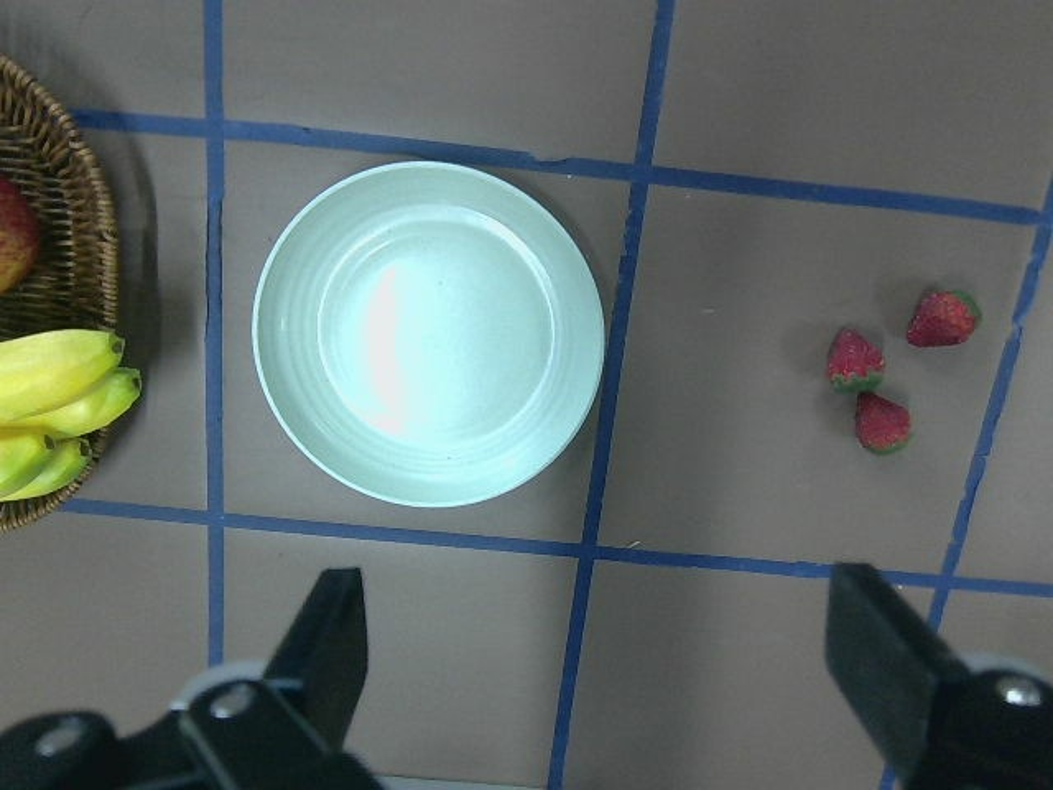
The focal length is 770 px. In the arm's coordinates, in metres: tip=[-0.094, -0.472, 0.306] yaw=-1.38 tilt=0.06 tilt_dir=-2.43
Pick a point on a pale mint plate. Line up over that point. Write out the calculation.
Pale mint plate: pixel (428, 328)
Going straight down, the gripper lands at: (553, 327)
Error right in the picture: about -0.072 m
Error up in the picture: about 0.001 m
Picture right, in the arm's axes = (cos(yaw), sin(yaw)) = (cos(-1.38), sin(-1.38)) = (0.190, -0.982)
Picture up, in the arm's axes = (-sin(yaw), cos(yaw)) = (0.982, 0.190)
Move = error right * picture right + error up * picture up = -0.072 * (0.190, -0.982) + 0.001 * (0.982, 0.190) = (-0.013, 0.071) m
New position = tip + move = (-0.094, -0.472) + (-0.013, 0.071) = (-0.107, -0.401) m
Length of the move = sqrt((-0.013)^2 + 0.071^2) = 0.072 m
Lined up already (within 0.02 m)? 0.072 >= 0.02, so no
